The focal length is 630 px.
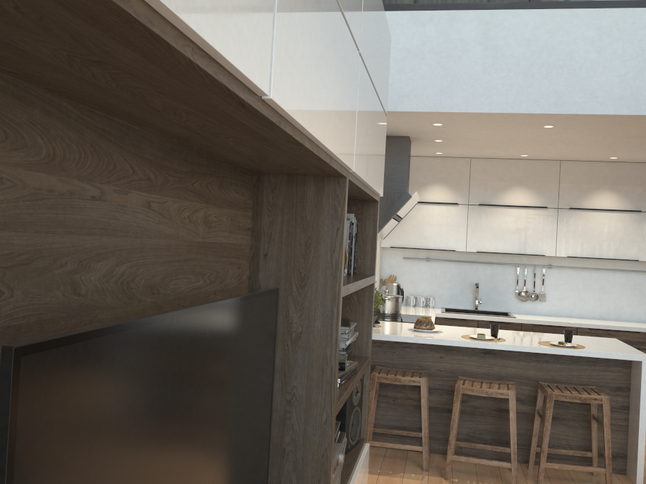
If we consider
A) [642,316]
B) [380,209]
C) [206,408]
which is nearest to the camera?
[206,408]

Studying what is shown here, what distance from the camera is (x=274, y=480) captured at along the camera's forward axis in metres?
2.07

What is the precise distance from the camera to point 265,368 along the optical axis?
1857 mm

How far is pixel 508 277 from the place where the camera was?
6.48 m

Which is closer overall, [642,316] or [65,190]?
[65,190]

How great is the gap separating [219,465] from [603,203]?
547 centimetres

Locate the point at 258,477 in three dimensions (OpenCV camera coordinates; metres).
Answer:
(-0.19, 0.69, 1.85)

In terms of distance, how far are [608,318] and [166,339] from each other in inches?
238

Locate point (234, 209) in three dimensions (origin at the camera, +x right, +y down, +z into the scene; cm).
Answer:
(-27, -10, 191)

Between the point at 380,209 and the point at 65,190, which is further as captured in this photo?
the point at 380,209

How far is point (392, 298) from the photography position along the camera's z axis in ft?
17.8

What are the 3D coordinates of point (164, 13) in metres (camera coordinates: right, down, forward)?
(-0.17, -0.25, 0.69)

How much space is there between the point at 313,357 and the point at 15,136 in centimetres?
130

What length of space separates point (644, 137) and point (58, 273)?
4763 mm

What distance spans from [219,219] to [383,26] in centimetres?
133

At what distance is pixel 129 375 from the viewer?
104cm

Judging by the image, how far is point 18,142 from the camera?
95cm

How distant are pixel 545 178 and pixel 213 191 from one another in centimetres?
506

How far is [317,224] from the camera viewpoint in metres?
2.05

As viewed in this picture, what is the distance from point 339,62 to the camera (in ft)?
5.54

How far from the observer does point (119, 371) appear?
1.01 meters

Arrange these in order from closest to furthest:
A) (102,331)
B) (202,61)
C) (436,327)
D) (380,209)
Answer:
(202,61)
(102,331)
(436,327)
(380,209)

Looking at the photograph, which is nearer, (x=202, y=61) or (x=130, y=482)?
(x=202, y=61)
